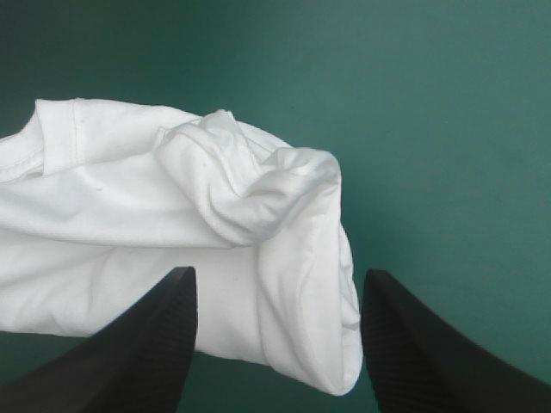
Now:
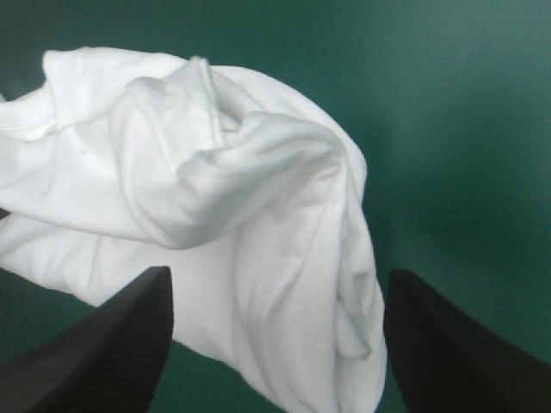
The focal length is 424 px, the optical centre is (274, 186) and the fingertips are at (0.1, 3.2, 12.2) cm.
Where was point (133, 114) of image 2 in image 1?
[196, 150]
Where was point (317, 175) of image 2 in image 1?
[322, 193]
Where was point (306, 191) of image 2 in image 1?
[314, 205]
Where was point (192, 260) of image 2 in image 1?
[213, 268]
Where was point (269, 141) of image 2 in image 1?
[318, 161]
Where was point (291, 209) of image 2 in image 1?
[302, 219]
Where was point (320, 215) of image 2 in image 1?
[324, 222]
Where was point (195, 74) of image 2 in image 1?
[230, 122]
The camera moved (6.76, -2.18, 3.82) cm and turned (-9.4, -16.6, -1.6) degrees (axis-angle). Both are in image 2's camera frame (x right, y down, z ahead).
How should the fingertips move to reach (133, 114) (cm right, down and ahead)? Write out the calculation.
In image 1: (196, 150)
Lens distortion: small
Without the rotation = (196, 150) rotated by (9.4, 16.6, 1.6) degrees = (322, 78)
Shift in x = 322 - 133 = 189 px
Pixels from centre = 322 - 274 = 48 px
Depth = (focal length * move right - pixels from centre * move ahead) / shift = (424 * 6.76 - 48 * 3.82) / 189 = (2866.24 - 183.36) / 189 = 2682.88 / 189 = 14.2 cm
Right of the camera = (x - centre x) * depth / focal length = (133 - 274) * 14.2 / 424 = -4.7 cm
Down from the camera = (y - centre y) * depth / focal length = (114 - 186) * 14.2 / 424 = -2.4 cm
From the fingertips = (right, down, depth) - fingertips = (-4.7, -2.4, 14.2) - (0.1, 3.2, 12.2) = (-4.8, -5.6, 2.0) cm
Would closing now pinch that exact spot? no
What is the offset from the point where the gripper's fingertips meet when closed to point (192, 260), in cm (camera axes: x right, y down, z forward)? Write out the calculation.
In image 1: (213, 268)
Lens distortion: small
Without the rotation = (213, 268) rotated by (9.4, 16.6, 1.6) degrees = (336, 197)
Shift in x = 336 - 192 = 144 px
Pixels from centre = 336 - 274 = 62 px
Depth = (focal length * move right - pixels from centre * move ahead) / shift = (424 * 6.76 - 62 * 3.82) / 144 = (2866.24 - 236.84) / 144 = 2629.4 / 144 = 18.3 cm
Right of the camera = (x - centre x) * depth / focal length = (192 - 274) * 18.3 / 424 = -3.5 cm
Down from the camera = (y - centre y) * depth / focal length = (260 - 186) * 18.3 / 424 = 3.2 cm
From the fingertips = (right, down, depth) - fingertips = (-3.5, 3.2, 18.3) - (0.1, 3.2, 12.2) = (-3.6, 0.0, 6.1) cm
Would closing now pinch that exact spot? no
